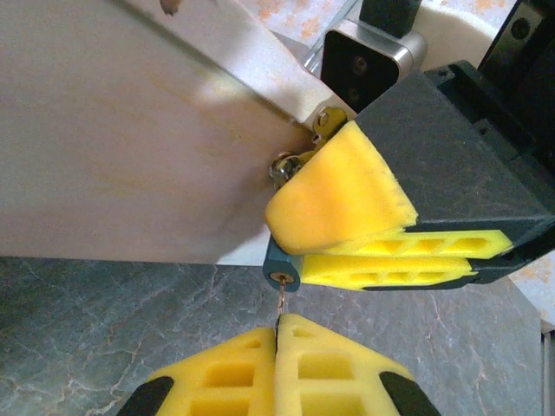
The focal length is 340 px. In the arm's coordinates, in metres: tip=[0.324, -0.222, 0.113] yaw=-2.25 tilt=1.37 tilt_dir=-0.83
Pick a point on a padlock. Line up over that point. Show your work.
Padlock: pixel (279, 270)
Going straight down, the gripper lands: below the picture
Error right in the picture ~ -0.003 m
Error up in the picture ~ 0.017 m
Picture right, in the arm's axes = (cos(yaw), sin(yaw)) = (cos(-2.25), sin(-2.25)) = (-0.628, -0.778)
Picture up, in the arm's axes = (-sin(yaw), cos(yaw)) = (0.778, -0.628)
Move = error right * picture right + error up * picture up = -0.003 * (-0.628, -0.778) + 0.017 * (0.778, -0.628) = (0.015, -0.008) m
New position = tip + move = (0.324, -0.222) + (0.015, -0.008) = (0.339, -0.230) m
Length of the move = sqrt(0.015**2 + (-0.008)**2) = 0.017 m
Already lined up (within 0.02 m)? 0.017 < 0.02, so yes
